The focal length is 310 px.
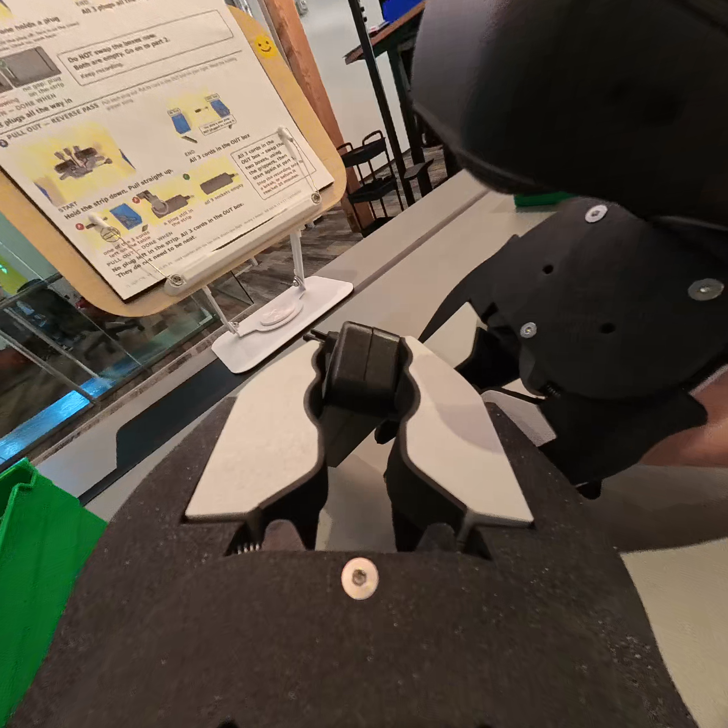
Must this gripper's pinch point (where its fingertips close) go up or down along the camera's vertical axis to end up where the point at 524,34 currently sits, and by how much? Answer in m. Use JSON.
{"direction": "up", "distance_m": 0.030}

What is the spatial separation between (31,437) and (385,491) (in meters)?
3.429

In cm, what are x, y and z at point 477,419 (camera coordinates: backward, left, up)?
(-8.6, -3.2, -1.6)

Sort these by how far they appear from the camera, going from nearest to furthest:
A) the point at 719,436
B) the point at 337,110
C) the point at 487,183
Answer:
the point at 487,183, the point at 719,436, the point at 337,110

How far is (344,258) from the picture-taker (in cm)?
59.9

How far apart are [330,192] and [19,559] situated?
0.435 metres

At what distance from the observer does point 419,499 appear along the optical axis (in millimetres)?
69

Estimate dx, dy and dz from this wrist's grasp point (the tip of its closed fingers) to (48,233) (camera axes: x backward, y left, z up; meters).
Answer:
(-0.144, 0.296, 0.115)

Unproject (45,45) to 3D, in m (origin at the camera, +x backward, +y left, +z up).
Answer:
(-0.281, 0.293, 0.293)

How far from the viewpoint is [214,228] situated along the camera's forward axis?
34.3cm

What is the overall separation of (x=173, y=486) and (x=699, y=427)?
0.497 ft

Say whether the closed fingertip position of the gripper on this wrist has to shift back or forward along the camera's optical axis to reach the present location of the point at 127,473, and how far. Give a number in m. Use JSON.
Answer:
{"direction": "forward", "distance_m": 0.202}

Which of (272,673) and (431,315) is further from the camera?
(431,315)

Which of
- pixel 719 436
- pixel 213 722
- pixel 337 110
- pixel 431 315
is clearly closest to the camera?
pixel 213 722

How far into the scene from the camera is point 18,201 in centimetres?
27.8

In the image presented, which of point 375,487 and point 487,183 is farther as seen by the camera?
point 375,487

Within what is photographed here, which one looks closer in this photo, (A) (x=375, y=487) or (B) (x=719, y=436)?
(B) (x=719, y=436)

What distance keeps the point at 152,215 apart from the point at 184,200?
0.120ft

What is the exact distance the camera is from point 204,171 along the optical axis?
13.37 inches

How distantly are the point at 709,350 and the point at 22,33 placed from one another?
52.9 centimetres

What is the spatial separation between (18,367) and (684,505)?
6.038 m

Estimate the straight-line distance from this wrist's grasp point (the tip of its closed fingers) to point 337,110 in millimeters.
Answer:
5505

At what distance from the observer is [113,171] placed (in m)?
0.305

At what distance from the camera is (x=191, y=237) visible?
333 millimetres

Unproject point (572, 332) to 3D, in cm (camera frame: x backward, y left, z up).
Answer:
(-9.9, -6.7, 1.0)

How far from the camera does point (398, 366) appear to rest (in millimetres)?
123

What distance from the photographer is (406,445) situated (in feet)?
0.256
